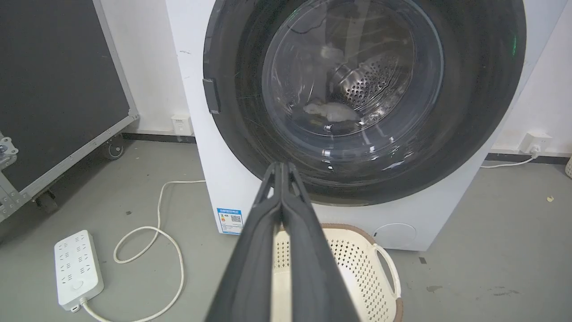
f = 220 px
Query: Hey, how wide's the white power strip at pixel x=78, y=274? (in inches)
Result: Close to 4.5 inches.
